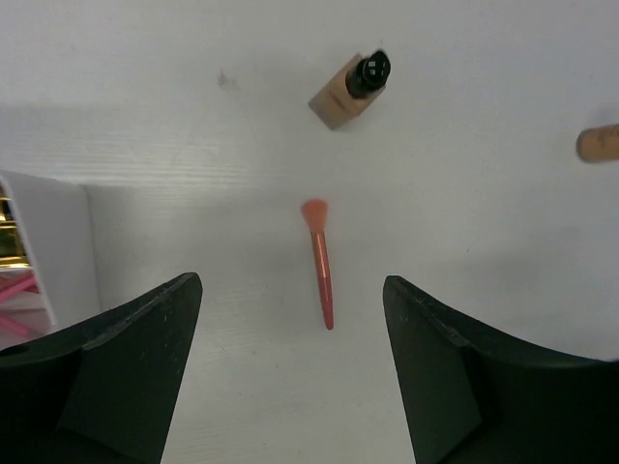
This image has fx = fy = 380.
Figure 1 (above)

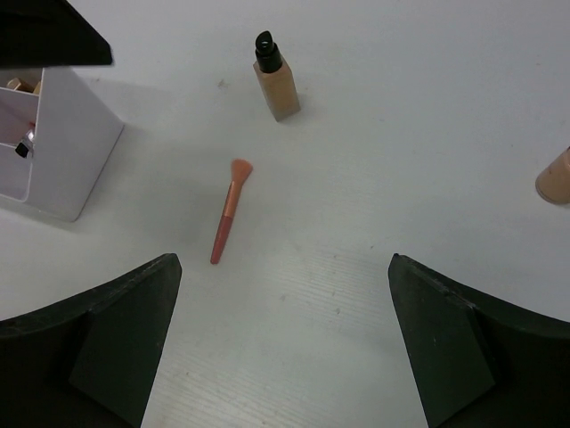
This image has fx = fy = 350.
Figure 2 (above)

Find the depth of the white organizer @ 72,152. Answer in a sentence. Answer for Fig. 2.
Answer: It's about 37.7 cm away.
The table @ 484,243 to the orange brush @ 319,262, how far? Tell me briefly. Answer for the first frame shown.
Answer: 17.9 cm or so.
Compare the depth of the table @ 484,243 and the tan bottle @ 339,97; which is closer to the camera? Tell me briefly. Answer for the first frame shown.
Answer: Looks like the tan bottle.
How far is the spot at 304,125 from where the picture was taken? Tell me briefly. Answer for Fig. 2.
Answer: 39.3 cm or so.
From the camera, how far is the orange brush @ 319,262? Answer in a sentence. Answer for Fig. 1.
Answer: That's 34.4 cm.
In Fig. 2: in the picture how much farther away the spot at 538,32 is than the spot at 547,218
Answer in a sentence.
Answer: That's about 6.5 cm.
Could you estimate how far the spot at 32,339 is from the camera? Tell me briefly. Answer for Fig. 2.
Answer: 6.5 cm, roughly.
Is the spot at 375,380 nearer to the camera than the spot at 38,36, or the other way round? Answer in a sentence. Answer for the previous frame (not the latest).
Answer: The spot at 38,36 is in front.
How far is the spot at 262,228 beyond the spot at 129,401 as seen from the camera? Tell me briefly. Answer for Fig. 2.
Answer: Approximately 25.8 cm.
